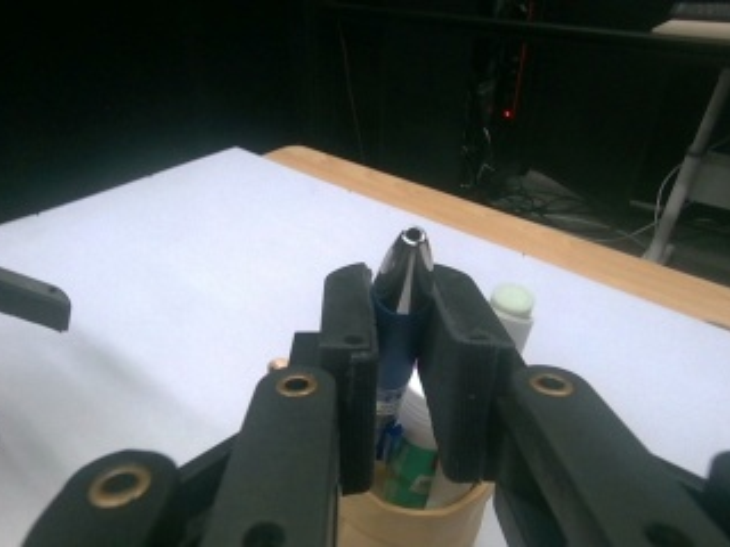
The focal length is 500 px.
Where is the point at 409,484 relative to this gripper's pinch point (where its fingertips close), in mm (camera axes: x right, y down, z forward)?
(13, 70, 72)

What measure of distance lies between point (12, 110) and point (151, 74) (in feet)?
0.977

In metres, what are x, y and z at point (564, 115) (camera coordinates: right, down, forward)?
(0.727, -0.579, 1.839)

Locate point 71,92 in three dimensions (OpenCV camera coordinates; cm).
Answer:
(-57.7, -35.7, 94.2)

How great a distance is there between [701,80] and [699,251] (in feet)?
1.898

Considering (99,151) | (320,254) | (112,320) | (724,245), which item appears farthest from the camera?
(724,245)

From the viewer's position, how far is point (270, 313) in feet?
1.175

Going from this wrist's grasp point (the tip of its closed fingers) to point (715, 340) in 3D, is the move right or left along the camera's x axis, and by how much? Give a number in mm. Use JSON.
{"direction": "right", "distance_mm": 231}

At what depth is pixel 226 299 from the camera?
0.368 m

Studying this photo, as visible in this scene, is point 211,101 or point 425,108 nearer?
point 211,101

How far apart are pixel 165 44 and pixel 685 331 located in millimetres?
1120

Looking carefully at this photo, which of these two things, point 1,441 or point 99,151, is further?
point 99,151

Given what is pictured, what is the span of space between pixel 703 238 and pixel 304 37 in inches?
60.07

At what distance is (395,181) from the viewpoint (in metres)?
0.604

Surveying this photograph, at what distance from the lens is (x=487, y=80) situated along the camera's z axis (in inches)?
75.65

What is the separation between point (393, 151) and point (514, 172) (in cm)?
78.1

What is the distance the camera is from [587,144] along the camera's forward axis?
178.8 centimetres

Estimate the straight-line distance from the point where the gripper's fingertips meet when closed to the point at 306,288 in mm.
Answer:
277

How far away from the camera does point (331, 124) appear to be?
148.5cm

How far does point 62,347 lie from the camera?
0.318 meters

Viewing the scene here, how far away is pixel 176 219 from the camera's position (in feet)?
1.528

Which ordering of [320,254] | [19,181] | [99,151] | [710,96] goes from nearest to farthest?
1. [320,254]
2. [19,181]
3. [99,151]
4. [710,96]

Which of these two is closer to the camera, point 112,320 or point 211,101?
point 112,320

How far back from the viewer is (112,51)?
0.982 meters

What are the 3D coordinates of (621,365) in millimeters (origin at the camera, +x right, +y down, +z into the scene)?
(163, 59, 321)

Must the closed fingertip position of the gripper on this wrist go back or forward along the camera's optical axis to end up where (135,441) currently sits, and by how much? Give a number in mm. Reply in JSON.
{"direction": "forward", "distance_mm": 150}

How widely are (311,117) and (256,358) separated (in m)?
1.212
